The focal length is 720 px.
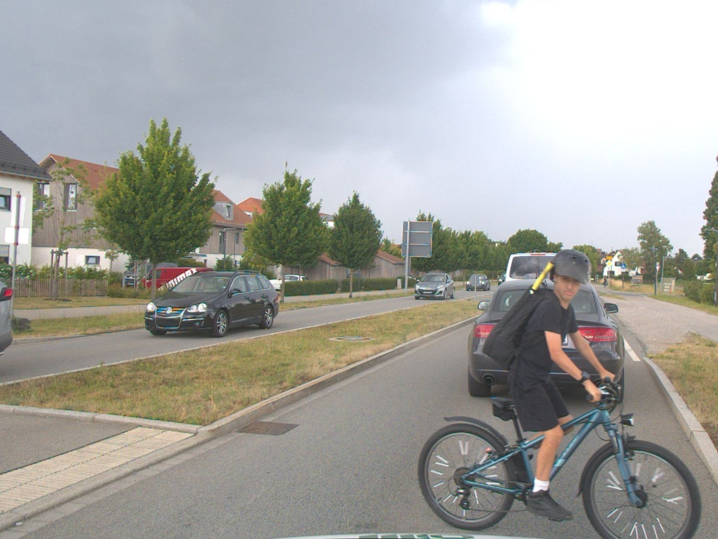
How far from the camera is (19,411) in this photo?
7.41 metres

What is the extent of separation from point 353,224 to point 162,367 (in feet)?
131

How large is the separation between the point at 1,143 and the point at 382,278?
43829 mm

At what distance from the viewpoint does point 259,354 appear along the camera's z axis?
12.3 metres

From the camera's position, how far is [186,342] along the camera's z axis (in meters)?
15.3

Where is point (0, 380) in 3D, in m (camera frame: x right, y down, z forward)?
(-4.87, 1.43, 9.99)

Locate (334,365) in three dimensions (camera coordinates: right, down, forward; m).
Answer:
(-0.35, 1.35, 10.78)

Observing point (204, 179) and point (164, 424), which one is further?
point (204, 179)

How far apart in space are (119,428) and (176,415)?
1.84ft

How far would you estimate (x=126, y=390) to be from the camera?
865 cm

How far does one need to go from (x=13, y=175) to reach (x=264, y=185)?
1309 centimetres

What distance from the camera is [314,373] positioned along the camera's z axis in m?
9.96

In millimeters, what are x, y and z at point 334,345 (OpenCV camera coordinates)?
(-486, 1408, 14194)

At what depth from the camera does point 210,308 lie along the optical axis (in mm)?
16214

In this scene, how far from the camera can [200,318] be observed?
16.1m

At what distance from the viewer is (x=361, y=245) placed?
4964 centimetres

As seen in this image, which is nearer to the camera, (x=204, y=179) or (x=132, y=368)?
(x=132, y=368)

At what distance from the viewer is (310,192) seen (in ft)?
128

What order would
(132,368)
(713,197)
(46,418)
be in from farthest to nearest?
(713,197)
(132,368)
(46,418)

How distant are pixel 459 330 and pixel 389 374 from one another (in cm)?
781

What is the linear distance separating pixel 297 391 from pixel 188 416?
1860 millimetres

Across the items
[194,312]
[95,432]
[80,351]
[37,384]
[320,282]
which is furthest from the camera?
[320,282]

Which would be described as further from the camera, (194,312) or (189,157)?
(189,157)
